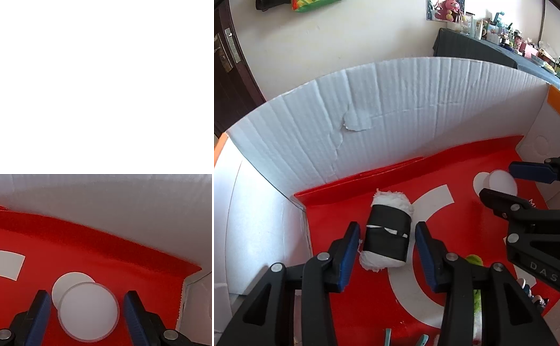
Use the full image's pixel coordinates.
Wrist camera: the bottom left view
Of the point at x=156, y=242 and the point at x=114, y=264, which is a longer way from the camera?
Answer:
The point at x=114, y=264
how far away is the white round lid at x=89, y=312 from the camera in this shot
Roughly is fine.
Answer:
0.11 meters
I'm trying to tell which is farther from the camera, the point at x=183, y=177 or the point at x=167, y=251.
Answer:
The point at x=167, y=251
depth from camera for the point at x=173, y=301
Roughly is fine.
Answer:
0.14 meters
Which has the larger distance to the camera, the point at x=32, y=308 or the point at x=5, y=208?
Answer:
The point at x=5, y=208
